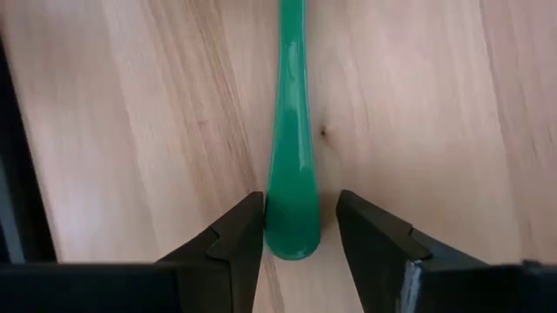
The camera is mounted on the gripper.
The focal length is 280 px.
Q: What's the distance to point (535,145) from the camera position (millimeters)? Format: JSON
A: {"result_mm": 107}
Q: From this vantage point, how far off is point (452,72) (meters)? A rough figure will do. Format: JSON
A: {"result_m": 0.11}
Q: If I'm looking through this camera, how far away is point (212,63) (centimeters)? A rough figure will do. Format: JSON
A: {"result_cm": 11}
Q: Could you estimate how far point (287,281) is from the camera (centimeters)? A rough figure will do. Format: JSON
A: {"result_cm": 12}
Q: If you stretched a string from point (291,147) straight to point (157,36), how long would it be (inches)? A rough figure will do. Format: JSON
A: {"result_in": 3}
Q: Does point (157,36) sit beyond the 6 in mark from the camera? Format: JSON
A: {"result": false}
